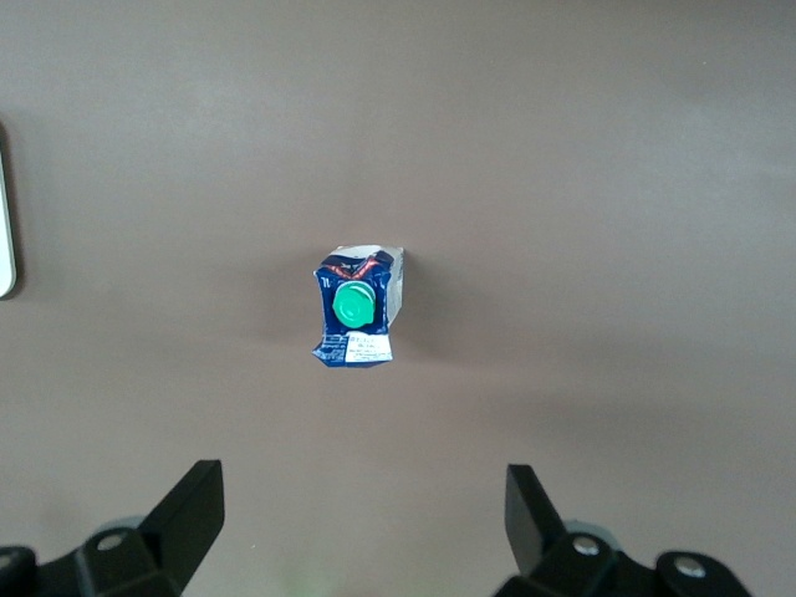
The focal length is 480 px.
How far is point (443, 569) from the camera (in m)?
0.626
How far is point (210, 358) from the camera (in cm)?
58.2
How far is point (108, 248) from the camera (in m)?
0.560
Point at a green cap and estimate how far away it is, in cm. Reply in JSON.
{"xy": [355, 297], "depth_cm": 35.7}
